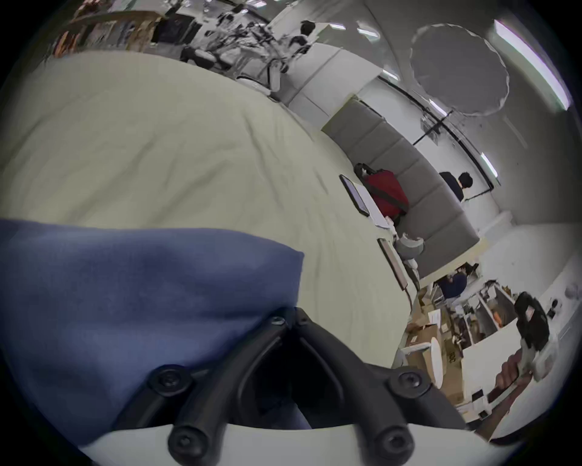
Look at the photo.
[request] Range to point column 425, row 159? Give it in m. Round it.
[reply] 0.62 metres.
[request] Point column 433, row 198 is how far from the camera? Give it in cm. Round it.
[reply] 60 centimetres.
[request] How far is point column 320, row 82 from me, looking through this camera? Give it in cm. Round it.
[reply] 218 centimetres.
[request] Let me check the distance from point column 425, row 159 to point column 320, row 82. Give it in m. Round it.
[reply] 2.73 metres.
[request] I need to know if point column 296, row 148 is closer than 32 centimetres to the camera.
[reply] No.
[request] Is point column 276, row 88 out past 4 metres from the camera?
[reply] No.
